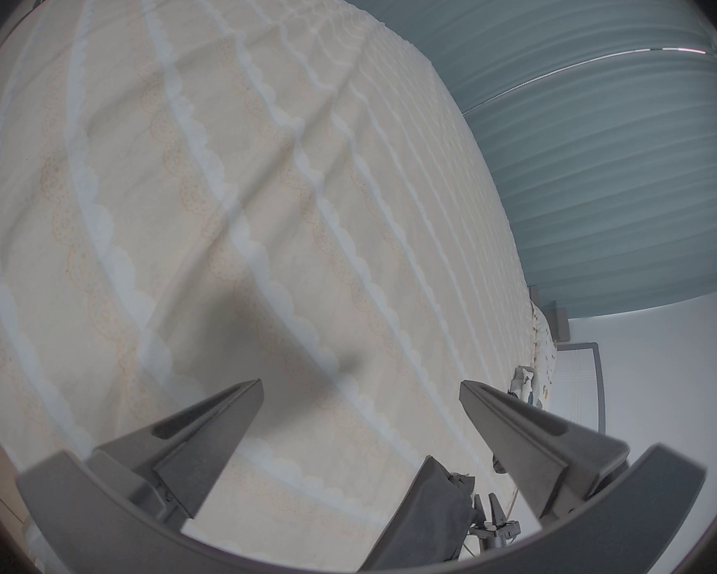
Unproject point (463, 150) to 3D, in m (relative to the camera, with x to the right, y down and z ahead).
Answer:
(0.331, -0.429, 0.560)

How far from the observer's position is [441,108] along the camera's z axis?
0.531 metres

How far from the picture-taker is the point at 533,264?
4.225ft

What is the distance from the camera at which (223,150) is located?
115mm

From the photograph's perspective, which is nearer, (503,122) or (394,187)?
(394,187)

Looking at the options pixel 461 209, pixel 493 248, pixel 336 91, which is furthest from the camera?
pixel 493 248

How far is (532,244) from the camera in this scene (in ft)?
3.993

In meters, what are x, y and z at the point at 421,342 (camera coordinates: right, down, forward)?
(0.071, 0.063, 0.235)

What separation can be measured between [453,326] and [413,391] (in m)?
0.127

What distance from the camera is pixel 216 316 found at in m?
0.104

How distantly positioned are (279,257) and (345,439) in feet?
0.486

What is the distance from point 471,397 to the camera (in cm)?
7.9

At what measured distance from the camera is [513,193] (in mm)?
1118

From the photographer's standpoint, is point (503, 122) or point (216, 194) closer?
point (216, 194)

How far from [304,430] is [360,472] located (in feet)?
0.254

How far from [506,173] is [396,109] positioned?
4.060 feet

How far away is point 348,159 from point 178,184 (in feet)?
0.498

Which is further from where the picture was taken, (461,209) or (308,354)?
(461,209)

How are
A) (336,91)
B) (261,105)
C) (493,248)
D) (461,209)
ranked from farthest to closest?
(493,248)
(461,209)
(336,91)
(261,105)

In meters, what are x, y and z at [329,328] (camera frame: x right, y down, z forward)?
(-0.021, 0.031, 0.157)

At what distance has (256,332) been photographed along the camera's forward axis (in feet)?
0.396

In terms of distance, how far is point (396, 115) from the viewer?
0.285m

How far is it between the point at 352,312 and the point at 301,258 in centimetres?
5.9
